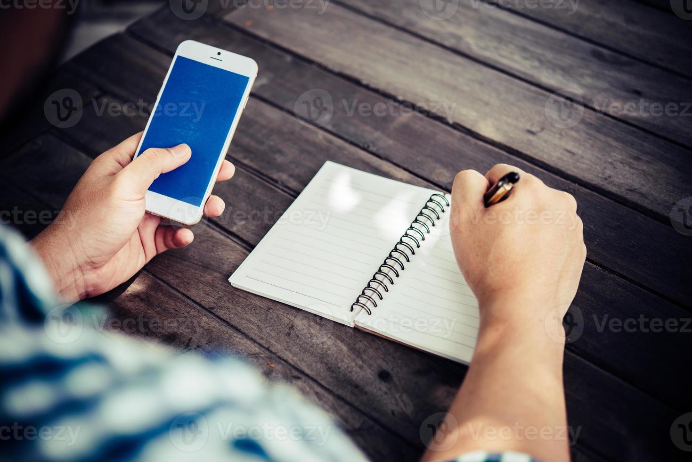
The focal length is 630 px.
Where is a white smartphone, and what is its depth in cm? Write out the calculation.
Position in the image: (196, 123)
Edge pixels: (169, 219), (216, 48)
Size in the image = sqrt((216 - 169)^2 + (219 - 48)^2) = 177 px
True size: about 13.8 cm
Depth = focal length * true size / size in the image = 630 * 13.8 / 177 = 49.1 cm
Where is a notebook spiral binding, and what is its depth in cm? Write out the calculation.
Position in the image: (401, 253)
Edge pixels: (352, 310), (443, 195)
Size in the image = sqrt((443 - 352)^2 + (310 - 195)^2) = 147 px
True size: about 10.7 cm
Depth = focal length * true size / size in the image = 630 * 10.7 / 147 = 45.9 cm
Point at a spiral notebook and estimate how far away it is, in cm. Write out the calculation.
Position in the image: (370, 261)
Edge pixels: (276, 224), (477, 307)
Size in the image = sqrt((477 - 276)^2 + (307 - 224)^2) = 217 px
True size: about 16.1 cm
Depth = focal length * true size / size in the image = 630 * 16.1 / 217 = 46.7 cm
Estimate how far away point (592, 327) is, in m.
0.440
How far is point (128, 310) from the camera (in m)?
0.463
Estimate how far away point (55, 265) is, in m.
0.445
